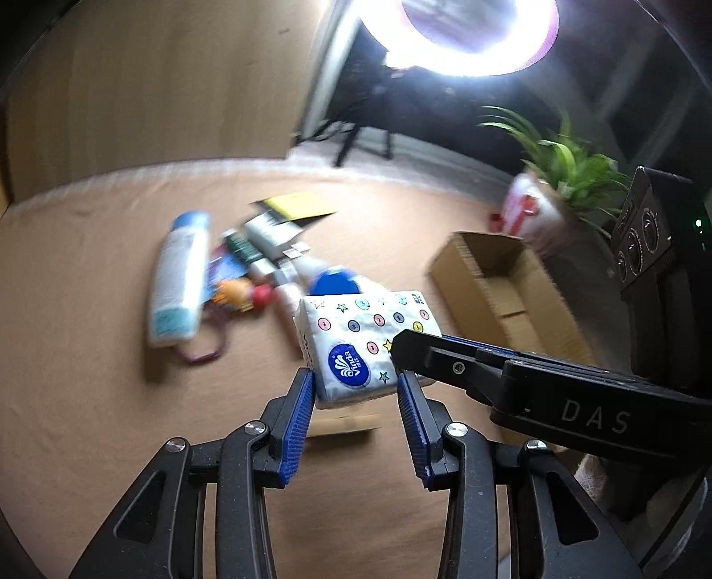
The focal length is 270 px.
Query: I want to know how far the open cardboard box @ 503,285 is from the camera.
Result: Approximately 36.6 centimetres.
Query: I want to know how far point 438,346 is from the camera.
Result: Approximately 11.5 centimetres.
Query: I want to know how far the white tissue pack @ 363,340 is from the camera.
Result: Approximately 12.9 centimetres.
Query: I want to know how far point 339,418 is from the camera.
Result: Approximately 19.9 centimetres.
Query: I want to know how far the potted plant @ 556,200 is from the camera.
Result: Approximately 31.9 centimetres.
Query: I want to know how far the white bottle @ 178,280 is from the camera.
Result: Approximately 18.2 centimetres.
